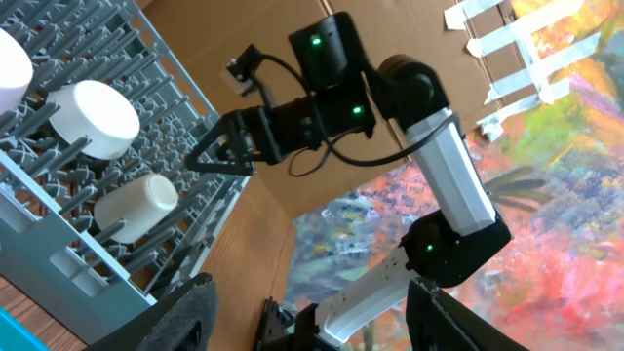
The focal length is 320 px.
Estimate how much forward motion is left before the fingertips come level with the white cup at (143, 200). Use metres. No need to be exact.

0.28 metres

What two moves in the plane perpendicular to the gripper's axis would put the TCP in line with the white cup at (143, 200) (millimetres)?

left: 216 millimetres and down: 133 millimetres

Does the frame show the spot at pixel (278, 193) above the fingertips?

yes

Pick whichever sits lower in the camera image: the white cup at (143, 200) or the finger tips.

the finger tips

